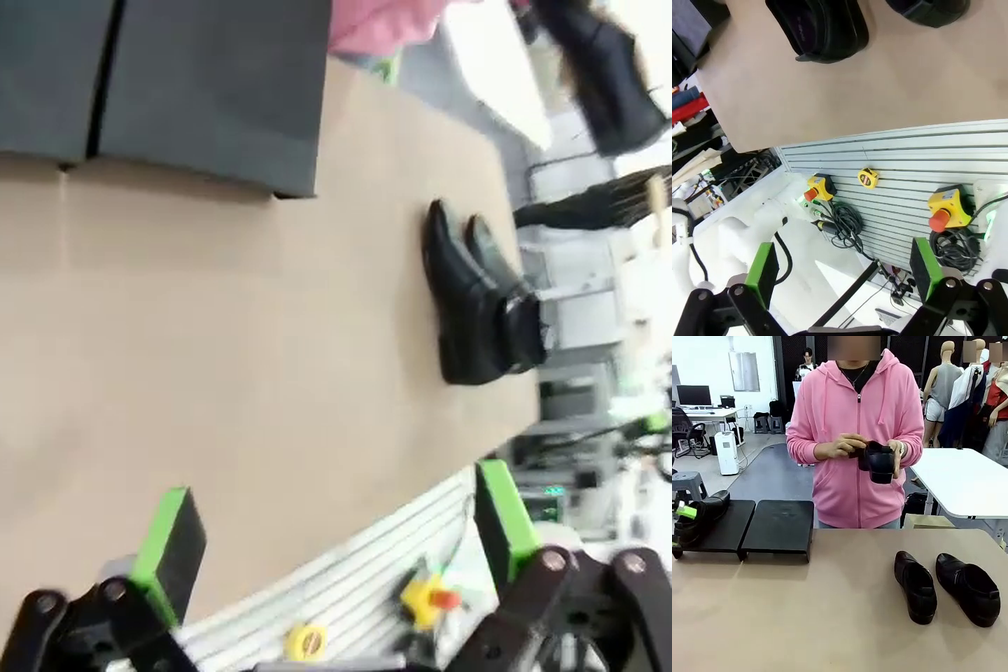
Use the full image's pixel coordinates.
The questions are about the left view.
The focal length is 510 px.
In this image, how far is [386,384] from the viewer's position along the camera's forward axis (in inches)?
24.22

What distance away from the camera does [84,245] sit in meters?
0.35

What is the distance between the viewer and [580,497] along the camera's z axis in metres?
2.58

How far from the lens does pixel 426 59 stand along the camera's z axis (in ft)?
9.14

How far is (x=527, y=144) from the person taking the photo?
3.98 meters

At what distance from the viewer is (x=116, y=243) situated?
0.37 m

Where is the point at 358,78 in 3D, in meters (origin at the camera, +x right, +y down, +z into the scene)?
(0.033, -0.359, 0.647)

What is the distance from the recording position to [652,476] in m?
2.36

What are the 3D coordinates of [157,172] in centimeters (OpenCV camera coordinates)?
(-15.2, -14.0, 40.3)

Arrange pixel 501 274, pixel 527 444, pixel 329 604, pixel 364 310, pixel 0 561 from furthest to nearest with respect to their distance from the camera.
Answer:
pixel 527 444 → pixel 501 274 → pixel 329 604 → pixel 364 310 → pixel 0 561

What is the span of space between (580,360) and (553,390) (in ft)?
1.09

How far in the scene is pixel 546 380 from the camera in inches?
107.00

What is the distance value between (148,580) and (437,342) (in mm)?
645

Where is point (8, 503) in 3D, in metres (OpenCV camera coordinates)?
(-0.219, 0.111, 0.279)

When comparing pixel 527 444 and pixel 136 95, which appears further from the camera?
pixel 527 444

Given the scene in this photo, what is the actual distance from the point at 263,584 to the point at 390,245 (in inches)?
17.18

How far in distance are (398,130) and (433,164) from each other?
0.321ft

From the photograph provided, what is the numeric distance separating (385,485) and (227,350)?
0.896 feet

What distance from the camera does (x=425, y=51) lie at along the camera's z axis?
277.3cm

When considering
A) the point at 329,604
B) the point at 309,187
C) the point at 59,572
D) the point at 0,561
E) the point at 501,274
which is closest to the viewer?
the point at 0,561

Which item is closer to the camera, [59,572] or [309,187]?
[59,572]

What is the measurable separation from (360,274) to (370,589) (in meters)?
0.51

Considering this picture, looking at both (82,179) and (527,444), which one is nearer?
(82,179)
